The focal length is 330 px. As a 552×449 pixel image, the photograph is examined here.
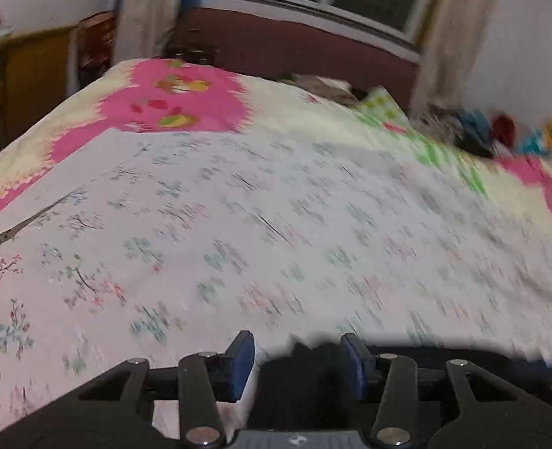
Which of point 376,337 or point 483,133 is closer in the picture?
point 376,337

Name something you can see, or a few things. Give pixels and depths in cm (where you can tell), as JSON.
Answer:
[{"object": "maroon headboard", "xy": [295, 44], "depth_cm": 169.2}, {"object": "black pants", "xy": [309, 385]}, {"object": "white floral sheet", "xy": [251, 232], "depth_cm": 33.2}]

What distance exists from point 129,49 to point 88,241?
1.705 meters

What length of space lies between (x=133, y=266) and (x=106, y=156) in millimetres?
216

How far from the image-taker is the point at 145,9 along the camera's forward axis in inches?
53.94

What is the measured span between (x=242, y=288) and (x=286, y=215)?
0.413 ft

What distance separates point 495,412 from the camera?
5.4cm

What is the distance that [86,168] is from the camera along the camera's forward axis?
0.353 meters

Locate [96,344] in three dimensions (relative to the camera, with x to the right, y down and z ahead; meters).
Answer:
(-0.125, 0.078, 0.187)

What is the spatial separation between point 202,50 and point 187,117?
128.1cm

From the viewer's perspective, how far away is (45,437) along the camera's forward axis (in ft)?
0.147

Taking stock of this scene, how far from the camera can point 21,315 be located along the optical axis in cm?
18.1

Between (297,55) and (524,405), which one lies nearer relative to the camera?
(524,405)

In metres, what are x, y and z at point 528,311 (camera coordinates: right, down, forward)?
(0.365, 0.115, 0.351)

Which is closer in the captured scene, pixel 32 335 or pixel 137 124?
pixel 32 335

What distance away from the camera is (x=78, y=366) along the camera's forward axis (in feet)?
0.555

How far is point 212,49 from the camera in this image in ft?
5.202

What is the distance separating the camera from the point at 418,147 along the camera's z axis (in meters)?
0.681
